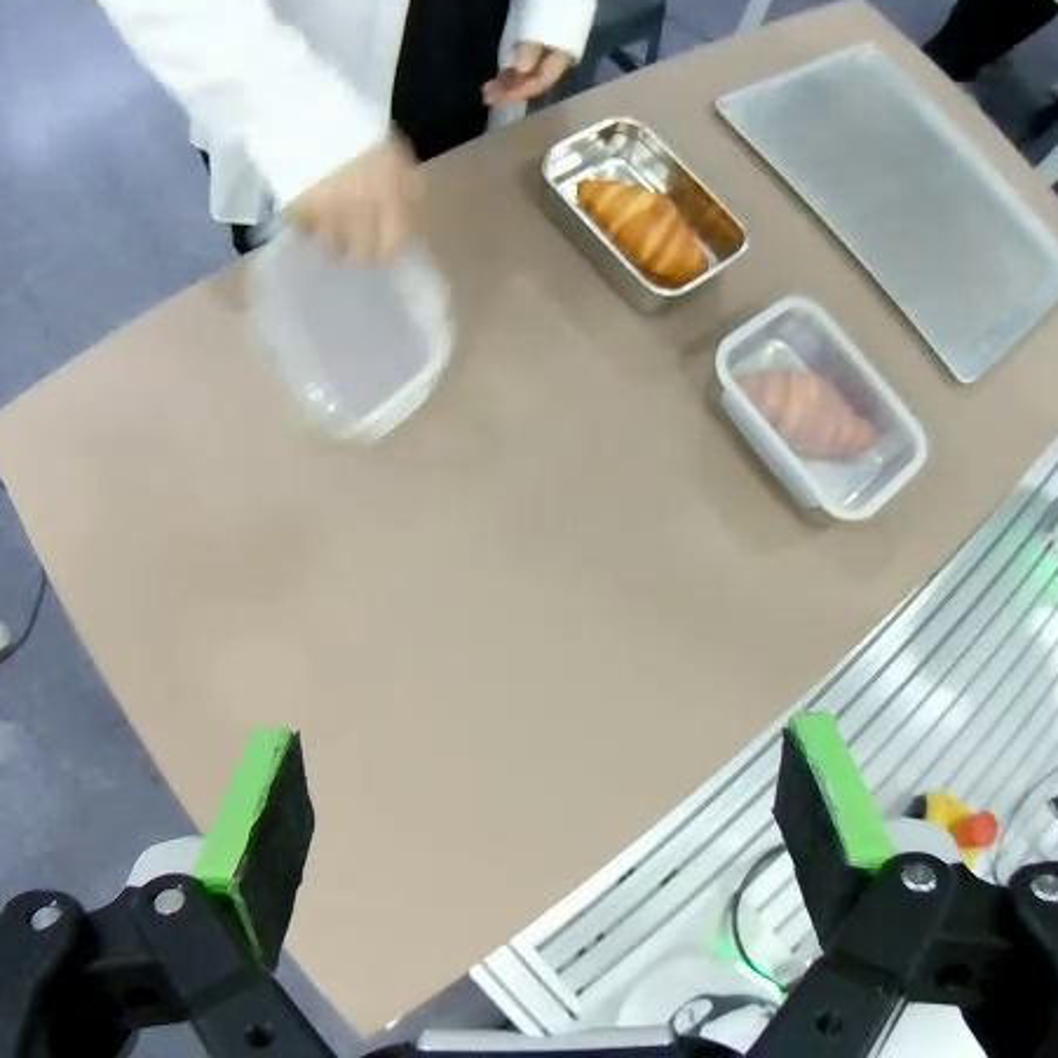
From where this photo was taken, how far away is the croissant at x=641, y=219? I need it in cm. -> 73.6
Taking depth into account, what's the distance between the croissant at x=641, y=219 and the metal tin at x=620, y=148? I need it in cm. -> 10.5
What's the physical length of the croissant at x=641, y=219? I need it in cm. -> 12.5
